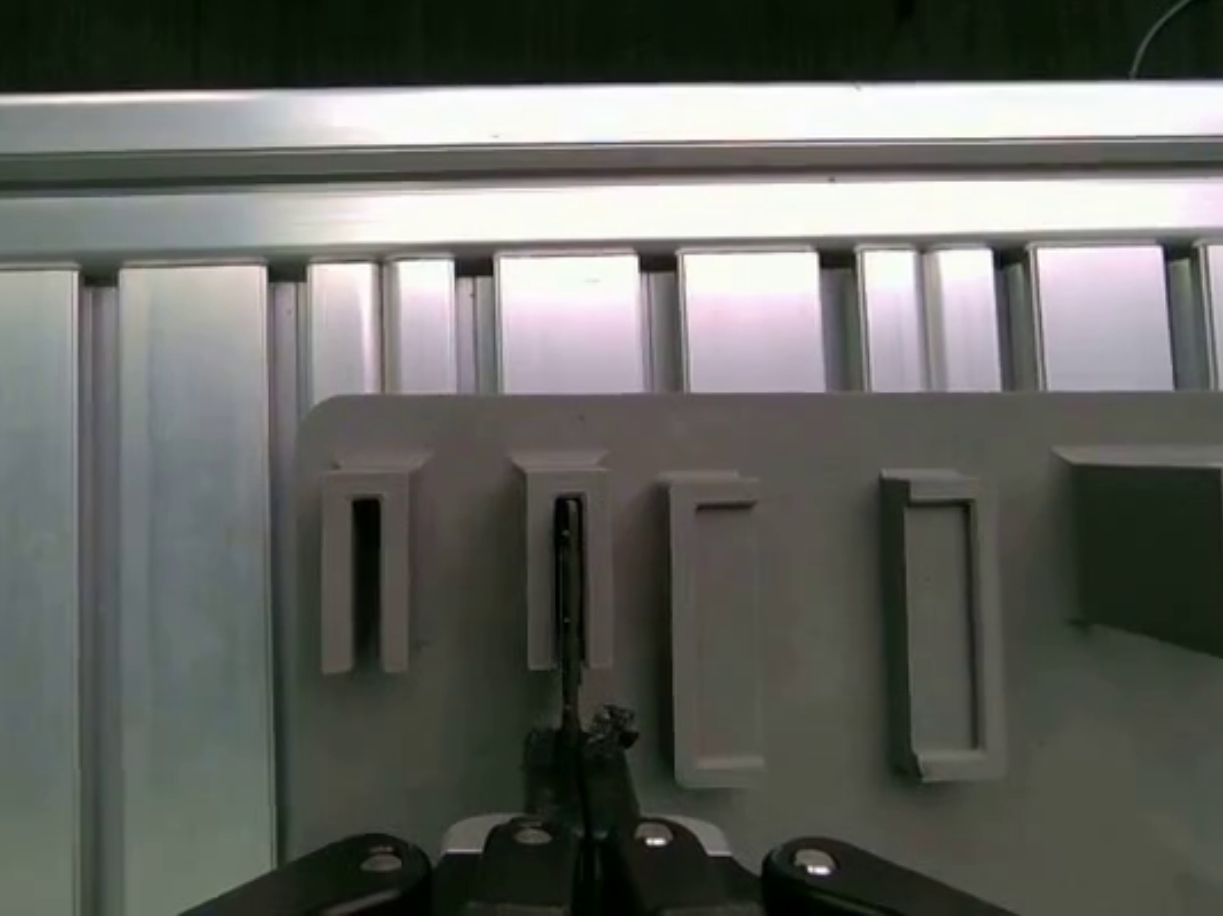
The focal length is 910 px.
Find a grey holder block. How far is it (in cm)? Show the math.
Position in the image: (937, 515)
Edges: (936, 472), (949, 781)
Apparent span = √((949 − 936)² + (781 − 472)²) = 309 px
True span ≈ 5.9 cm
Depth = focal length × true span ÷ apparent span = 910 × 5.9 ÷ 309 = 17.4 cm
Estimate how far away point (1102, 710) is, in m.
0.187
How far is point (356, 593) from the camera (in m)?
0.163
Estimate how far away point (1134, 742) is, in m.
0.187
